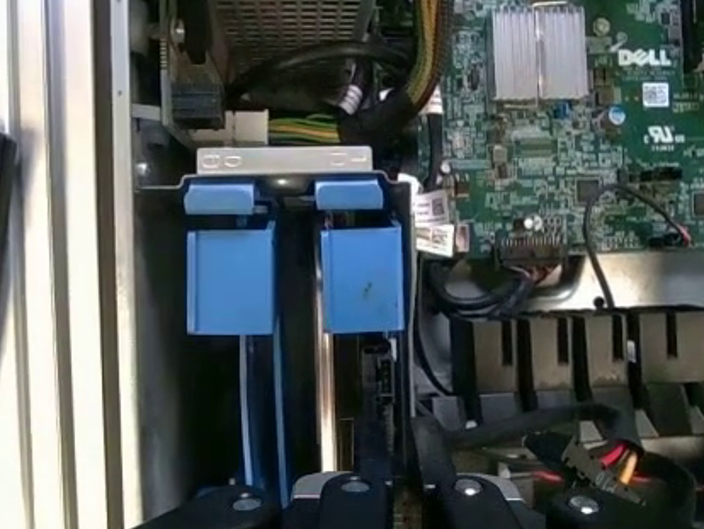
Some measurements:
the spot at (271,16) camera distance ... 21.8 cm.
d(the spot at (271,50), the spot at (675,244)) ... 20.6 cm.
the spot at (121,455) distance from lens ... 15.5 cm.
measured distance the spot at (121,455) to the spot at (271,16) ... 14.3 cm.
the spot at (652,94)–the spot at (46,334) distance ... 31.5 cm.
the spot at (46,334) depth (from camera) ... 32.4 cm.
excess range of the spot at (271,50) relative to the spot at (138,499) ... 9.2 cm.
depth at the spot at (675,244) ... 31.3 cm.
